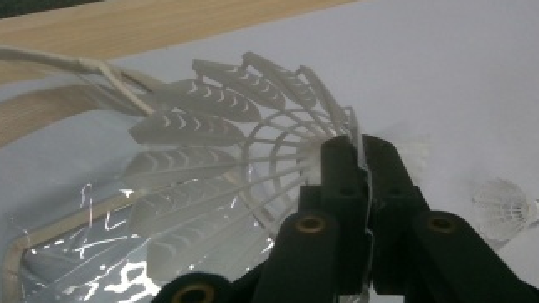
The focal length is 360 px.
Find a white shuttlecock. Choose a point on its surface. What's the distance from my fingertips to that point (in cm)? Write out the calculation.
Where the fingertips would meet: pixel (351, 168), depth ≈ 11.4 cm
White shuttlecock: pixel (511, 213), depth ≈ 40.7 cm
Ahead = object depth - fingertip depth = 40.7 - 11.4 = 29.3 cm
Right of the fingertips ≈ 20.6 cm
Down from the fingertips ≈ 7.1 cm
Total distance = √(ahead² + right² + down²) = √(29.3² + 20.6² + 7.1²) = 36.5 cm
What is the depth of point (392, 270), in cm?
8.1
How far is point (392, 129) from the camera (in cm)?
41.9
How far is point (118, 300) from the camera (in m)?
0.294
